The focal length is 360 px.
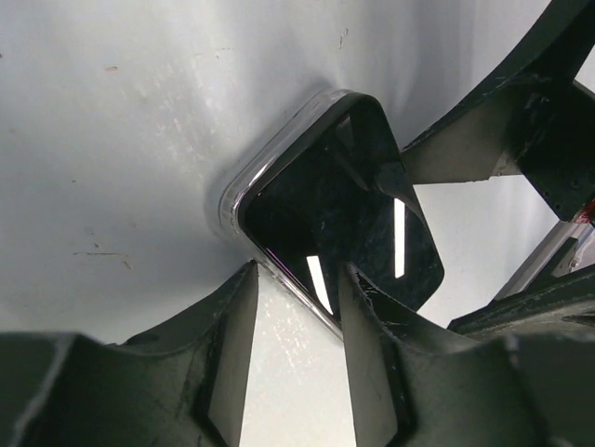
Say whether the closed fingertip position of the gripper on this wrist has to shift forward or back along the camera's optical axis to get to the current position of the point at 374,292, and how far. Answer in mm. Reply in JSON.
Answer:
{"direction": "back", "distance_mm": 44}

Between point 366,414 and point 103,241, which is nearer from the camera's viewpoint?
point 366,414

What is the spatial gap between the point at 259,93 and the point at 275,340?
11.2 centimetres

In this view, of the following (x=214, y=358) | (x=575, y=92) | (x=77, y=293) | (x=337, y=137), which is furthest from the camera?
(x=575, y=92)

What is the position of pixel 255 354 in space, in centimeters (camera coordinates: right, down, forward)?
(-2.1, 6.0, 17.0)

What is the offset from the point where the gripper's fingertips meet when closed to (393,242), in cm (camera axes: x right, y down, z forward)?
(4.7, -1.0, 2.9)

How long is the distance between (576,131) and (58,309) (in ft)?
0.70

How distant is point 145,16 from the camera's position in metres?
0.10

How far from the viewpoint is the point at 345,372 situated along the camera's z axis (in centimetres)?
22.7

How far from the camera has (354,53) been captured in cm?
15.0

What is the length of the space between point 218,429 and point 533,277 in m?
0.45

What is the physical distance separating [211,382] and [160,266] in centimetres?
6.4

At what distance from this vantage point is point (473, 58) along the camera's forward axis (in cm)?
20.7

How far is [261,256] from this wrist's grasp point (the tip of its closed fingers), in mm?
17

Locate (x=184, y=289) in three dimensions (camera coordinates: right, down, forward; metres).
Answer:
(-0.043, 0.023, 0.135)

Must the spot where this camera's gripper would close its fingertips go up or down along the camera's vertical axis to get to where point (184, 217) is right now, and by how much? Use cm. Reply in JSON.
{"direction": "up", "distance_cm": 2.1}

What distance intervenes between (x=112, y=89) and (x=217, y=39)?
36 mm

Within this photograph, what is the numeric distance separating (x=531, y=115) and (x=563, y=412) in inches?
6.94

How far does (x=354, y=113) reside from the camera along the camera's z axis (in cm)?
13.7

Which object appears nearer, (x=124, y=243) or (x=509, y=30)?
(x=124, y=243)

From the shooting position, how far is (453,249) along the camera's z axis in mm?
268

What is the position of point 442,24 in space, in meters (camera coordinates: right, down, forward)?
(0.071, -0.101, 0.180)

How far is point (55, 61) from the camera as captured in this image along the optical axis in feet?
0.30

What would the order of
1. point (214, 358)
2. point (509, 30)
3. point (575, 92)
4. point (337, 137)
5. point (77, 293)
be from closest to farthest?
point (214, 358) < point (77, 293) < point (337, 137) < point (575, 92) < point (509, 30)

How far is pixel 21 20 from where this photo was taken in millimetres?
84

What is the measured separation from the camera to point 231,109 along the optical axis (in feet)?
0.41

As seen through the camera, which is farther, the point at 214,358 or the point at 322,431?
the point at 322,431
